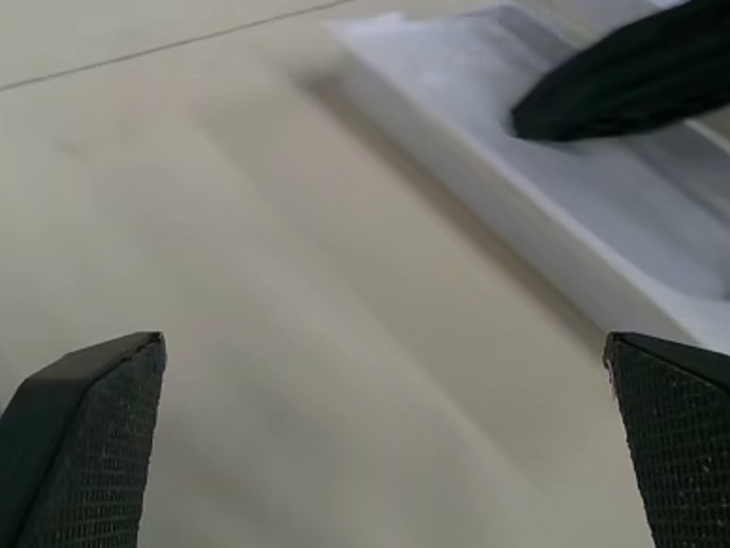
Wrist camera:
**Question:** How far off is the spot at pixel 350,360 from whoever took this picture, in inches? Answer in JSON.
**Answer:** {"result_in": 7.7}

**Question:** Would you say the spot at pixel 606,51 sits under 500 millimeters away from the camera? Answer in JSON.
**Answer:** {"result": true}

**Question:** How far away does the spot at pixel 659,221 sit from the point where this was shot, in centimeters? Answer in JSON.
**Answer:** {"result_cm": 24.8}

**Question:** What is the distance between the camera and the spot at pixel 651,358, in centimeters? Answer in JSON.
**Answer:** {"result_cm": 9.2}

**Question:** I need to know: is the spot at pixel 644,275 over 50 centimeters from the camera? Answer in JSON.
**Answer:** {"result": false}

